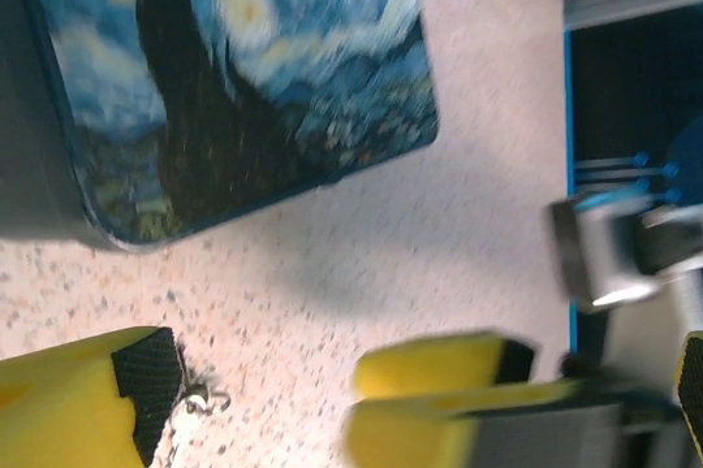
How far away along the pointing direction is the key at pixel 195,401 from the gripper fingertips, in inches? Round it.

3in

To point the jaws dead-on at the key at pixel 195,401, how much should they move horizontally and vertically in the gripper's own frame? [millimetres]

left: 96mm / down: 111mm

